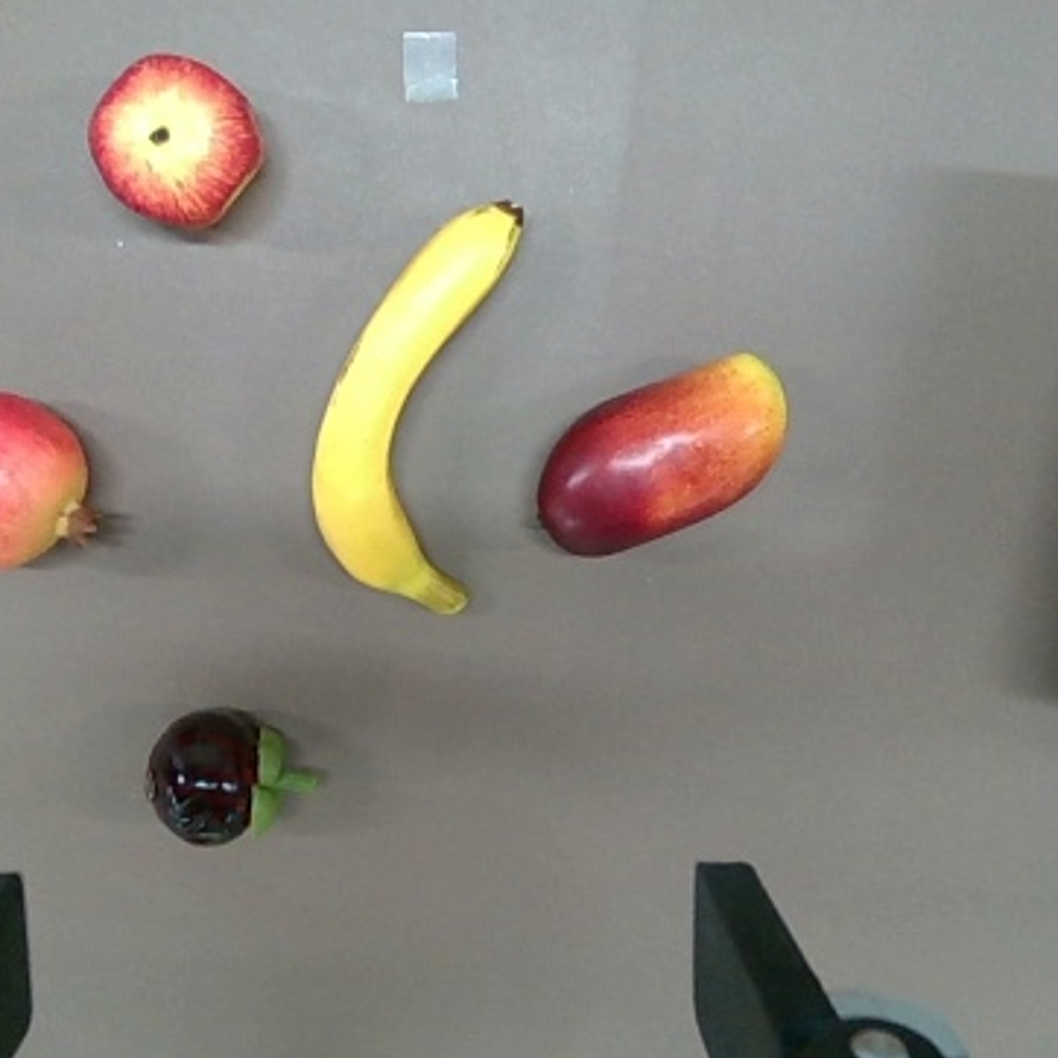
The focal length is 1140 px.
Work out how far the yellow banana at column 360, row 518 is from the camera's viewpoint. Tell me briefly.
50.9 cm or so.
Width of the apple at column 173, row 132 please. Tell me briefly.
Approximately 6.4 cm.
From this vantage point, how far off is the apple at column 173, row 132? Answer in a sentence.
Its depth is about 45.1 cm.
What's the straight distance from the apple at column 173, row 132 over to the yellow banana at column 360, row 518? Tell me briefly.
Just about 18.1 cm.
